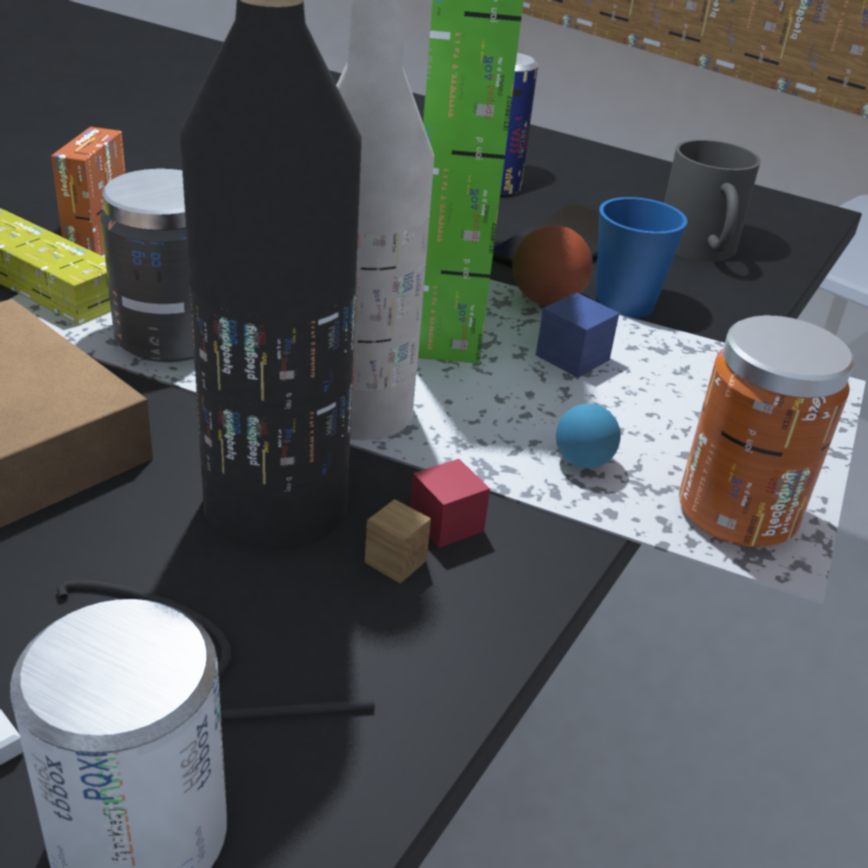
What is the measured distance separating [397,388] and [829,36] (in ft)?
12.728

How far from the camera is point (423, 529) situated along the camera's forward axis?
0.585 m

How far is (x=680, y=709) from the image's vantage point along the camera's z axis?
1.488 meters

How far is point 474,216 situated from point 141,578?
0.334 meters

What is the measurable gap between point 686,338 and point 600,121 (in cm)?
300.3

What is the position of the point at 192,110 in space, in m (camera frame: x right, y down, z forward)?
(-0.114, -0.153, 0.487)

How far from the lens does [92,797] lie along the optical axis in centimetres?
37.1

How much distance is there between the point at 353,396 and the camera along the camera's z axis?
67.5 cm

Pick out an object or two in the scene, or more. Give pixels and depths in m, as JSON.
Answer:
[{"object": "jar", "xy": [765, 430], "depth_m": 0.582}, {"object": "block", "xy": [450, 501], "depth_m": 0.600}]

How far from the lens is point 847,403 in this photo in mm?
785

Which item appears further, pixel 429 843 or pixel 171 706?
pixel 429 843

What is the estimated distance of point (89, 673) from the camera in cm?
37.9

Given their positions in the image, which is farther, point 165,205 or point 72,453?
point 165,205

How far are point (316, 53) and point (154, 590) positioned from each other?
0.295m

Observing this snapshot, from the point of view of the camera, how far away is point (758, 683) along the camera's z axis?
1541mm

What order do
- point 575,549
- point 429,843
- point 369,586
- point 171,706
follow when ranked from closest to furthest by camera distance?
point 171,706 → point 429,843 → point 369,586 → point 575,549

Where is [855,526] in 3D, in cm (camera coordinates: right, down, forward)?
(76.4, 16.8, 187.0)

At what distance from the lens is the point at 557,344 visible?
785 mm
